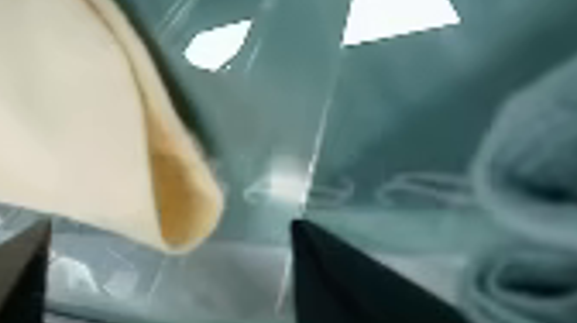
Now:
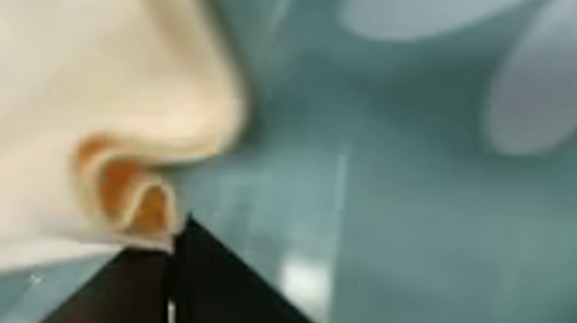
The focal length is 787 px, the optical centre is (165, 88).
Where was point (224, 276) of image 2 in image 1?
on the gripper
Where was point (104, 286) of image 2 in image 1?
on the gripper
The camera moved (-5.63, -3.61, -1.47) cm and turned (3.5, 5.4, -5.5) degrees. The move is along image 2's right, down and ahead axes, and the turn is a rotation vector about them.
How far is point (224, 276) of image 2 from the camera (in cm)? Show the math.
Match in image 1: it moves with the camera, so can't triangulate
Estimated depth ≈ 15.5 cm
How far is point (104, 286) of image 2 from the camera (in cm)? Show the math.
Match in image 1: it moves with the camera, so can't triangulate
Estimated depth ≈ 14.9 cm
